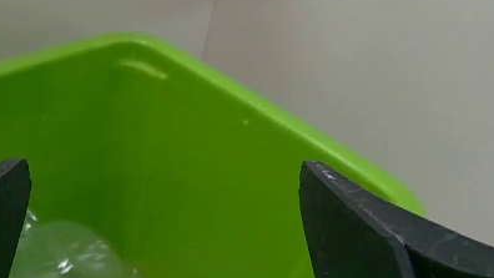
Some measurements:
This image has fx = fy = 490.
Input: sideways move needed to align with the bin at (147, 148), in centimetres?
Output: 2.6cm left
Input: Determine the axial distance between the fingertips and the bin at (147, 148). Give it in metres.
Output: 0.192m
